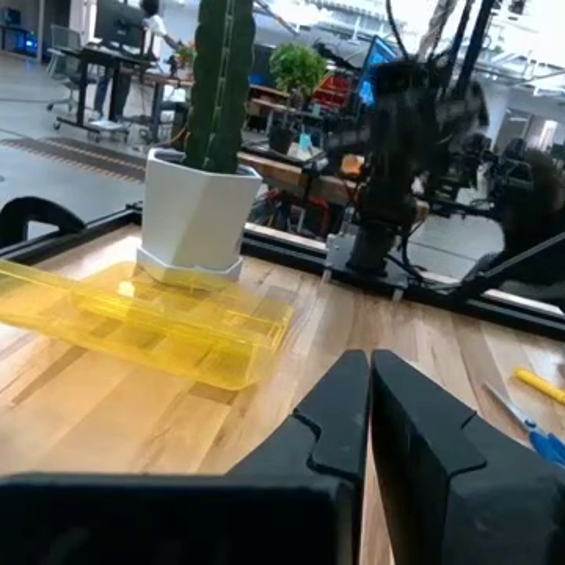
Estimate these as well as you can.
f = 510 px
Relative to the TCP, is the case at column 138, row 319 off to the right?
No
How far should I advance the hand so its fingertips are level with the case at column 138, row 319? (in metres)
0.293 metres
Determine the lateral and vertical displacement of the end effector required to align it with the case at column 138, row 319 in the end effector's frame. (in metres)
0.171 metres to the left, then 0.115 metres down
